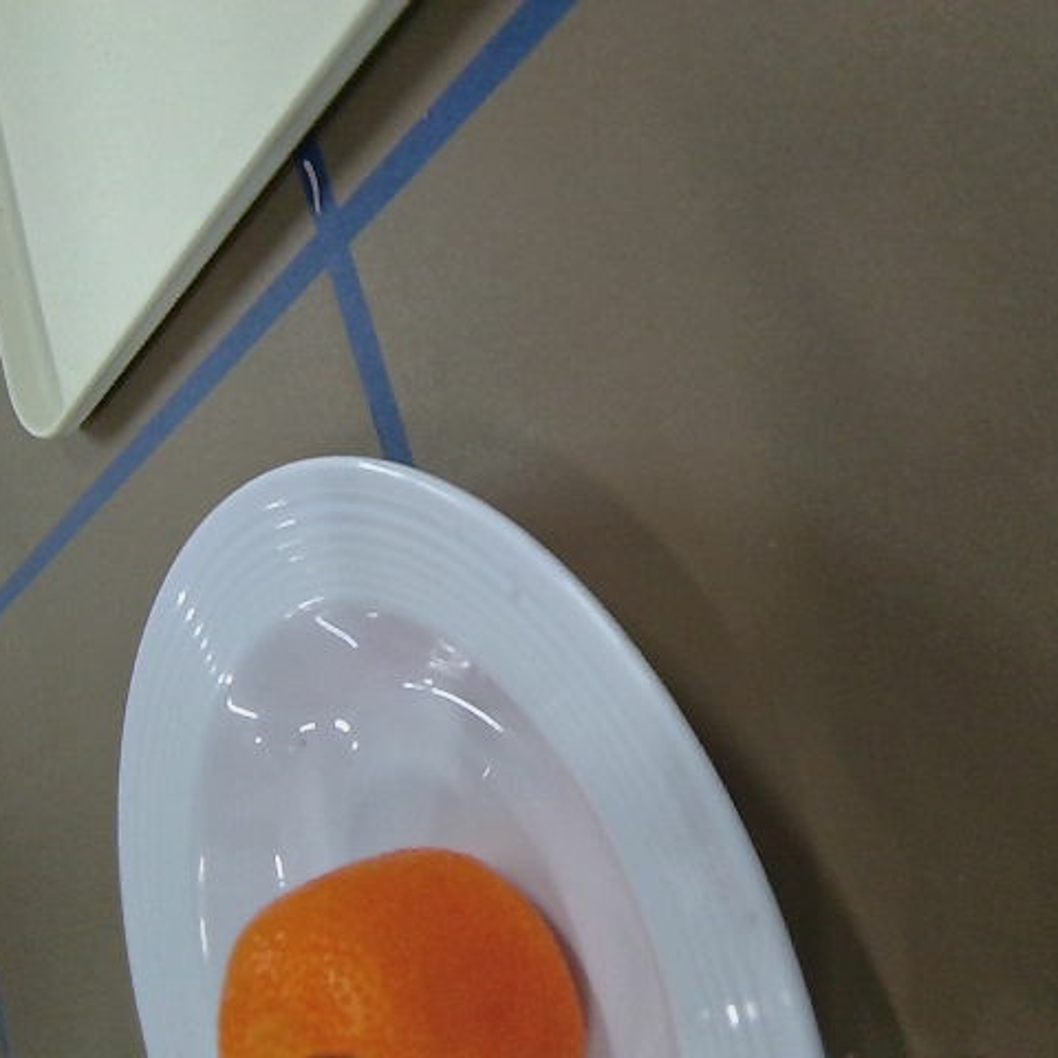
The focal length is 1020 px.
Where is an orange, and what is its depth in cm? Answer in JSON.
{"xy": [408, 953], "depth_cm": 18.4}
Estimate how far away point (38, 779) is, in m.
0.432
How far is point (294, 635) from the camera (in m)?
0.235
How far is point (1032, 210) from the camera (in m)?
0.142
